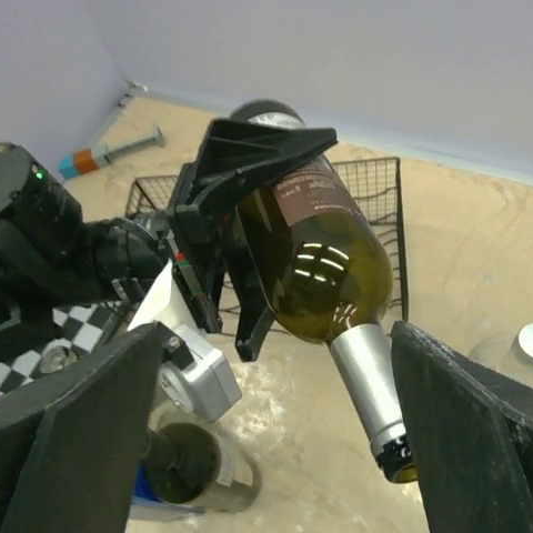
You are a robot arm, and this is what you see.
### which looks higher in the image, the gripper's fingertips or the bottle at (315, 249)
The bottle at (315, 249)

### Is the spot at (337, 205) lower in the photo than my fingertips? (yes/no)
No

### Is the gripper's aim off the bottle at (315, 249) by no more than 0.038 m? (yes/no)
No

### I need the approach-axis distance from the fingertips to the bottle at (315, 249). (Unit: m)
Around 0.102 m

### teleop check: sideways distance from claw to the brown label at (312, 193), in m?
Right: 0.022 m

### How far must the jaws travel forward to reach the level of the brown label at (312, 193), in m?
Around 0.140 m

